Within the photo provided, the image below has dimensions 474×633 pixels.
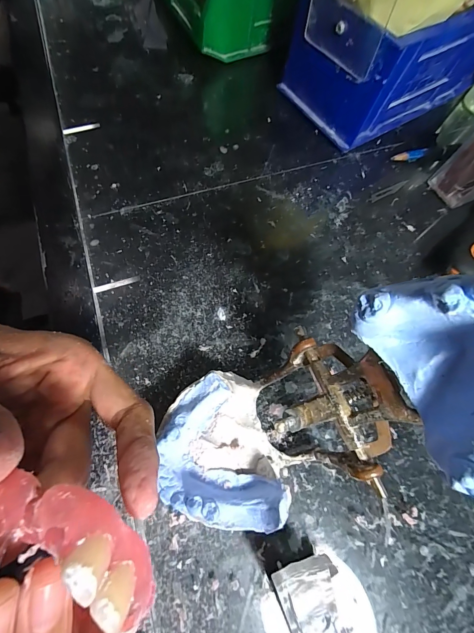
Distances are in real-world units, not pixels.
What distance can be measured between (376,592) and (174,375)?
15.5cm

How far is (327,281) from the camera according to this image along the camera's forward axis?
240mm

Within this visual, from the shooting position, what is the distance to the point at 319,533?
190 mm

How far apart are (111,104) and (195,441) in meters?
0.301

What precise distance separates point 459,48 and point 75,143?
32.3 cm

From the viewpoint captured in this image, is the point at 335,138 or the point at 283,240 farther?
the point at 335,138

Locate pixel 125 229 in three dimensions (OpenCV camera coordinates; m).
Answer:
(-0.089, -0.070, 0.233)

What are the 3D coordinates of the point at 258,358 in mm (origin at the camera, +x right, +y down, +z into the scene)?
(12, 25, 215)

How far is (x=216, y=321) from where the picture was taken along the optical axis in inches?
8.66

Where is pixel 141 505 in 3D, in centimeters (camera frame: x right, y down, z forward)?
(-3.0, 5.5, 9.7)

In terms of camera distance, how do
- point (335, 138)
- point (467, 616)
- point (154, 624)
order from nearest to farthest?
point (154, 624) < point (467, 616) < point (335, 138)

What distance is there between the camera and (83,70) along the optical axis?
0.928ft

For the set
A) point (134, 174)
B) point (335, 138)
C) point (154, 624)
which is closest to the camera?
point (154, 624)

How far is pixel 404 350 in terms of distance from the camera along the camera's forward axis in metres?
0.127

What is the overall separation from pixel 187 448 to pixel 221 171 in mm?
214

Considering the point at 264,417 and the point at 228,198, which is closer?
the point at 264,417

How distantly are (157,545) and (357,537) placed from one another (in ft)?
0.357

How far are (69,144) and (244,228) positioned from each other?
0.580ft

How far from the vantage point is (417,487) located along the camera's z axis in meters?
0.206

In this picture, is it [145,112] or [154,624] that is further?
[145,112]

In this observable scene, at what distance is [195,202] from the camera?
0.819ft

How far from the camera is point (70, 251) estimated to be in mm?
224

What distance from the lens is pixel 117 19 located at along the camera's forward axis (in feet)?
1.027
